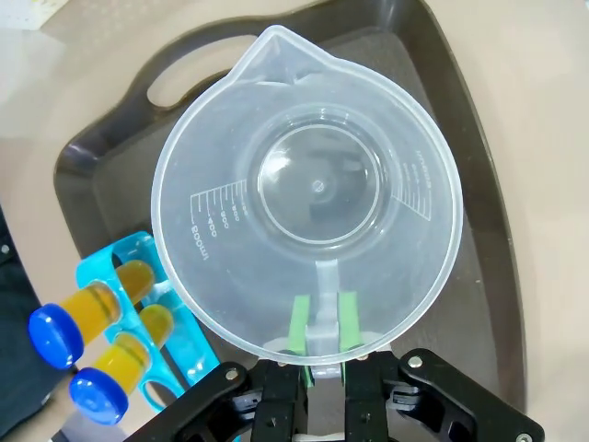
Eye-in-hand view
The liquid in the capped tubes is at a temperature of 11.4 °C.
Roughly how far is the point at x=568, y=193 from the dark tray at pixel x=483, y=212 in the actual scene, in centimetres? My estimate is 9.3 cm.
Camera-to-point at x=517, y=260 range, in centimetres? 21.2 cm or so.
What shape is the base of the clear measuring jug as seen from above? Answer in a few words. Round, like a circle
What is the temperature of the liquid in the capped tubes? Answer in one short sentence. The liquid is at 11.4 °C.
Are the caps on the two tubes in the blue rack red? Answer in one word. No
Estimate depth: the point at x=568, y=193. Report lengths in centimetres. Depth: 19.6 cm.
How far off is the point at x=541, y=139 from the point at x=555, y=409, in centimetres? Roughly 28.2 cm in a straight line.
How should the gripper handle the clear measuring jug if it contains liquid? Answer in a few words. Grip firmly and keep it level
